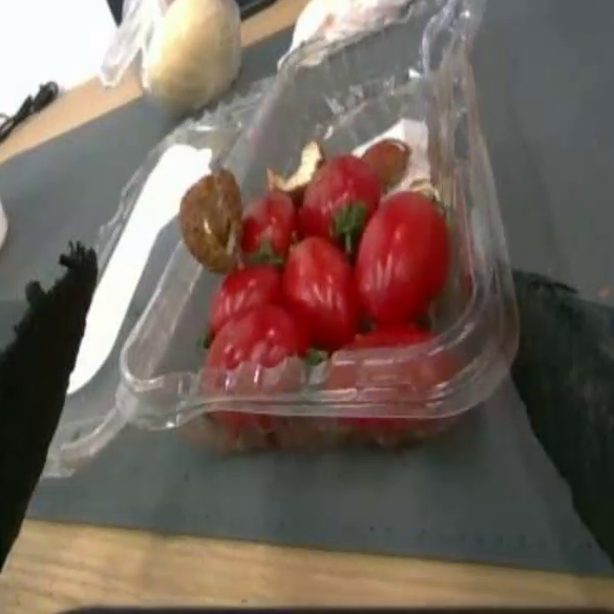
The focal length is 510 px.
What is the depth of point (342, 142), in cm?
25.9
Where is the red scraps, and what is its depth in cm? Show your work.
Position in the image: (326, 275)
Opposite edges: (283, 298), (356, 289)
Size in pixels = √((356 - 283)² + (298 - 289)²) = 74 px
Physical size ≈ 2.2 cm
Depth = focal length × physical size / size in pixels = 510 × 2.2 / 74 = 15.2 cm
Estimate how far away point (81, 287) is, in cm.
12.6
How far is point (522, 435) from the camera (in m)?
0.124
